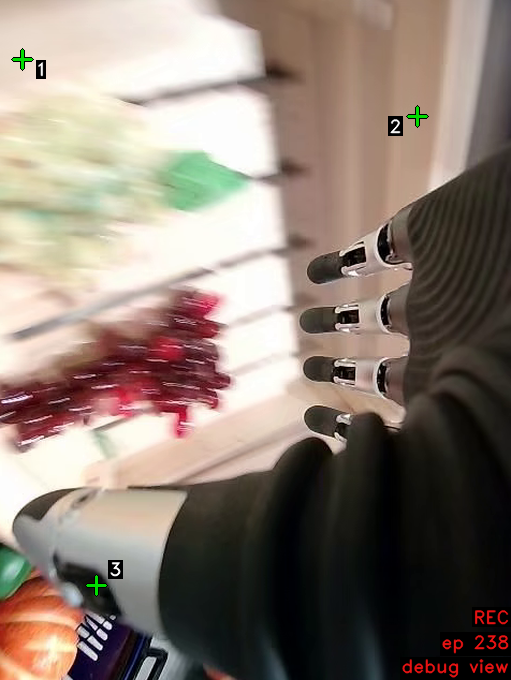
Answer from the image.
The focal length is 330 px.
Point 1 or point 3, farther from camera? Point 1.
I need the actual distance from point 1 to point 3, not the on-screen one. Approximately 31.3 centimeters.
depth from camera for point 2 Approximately 23.3 centimeters.
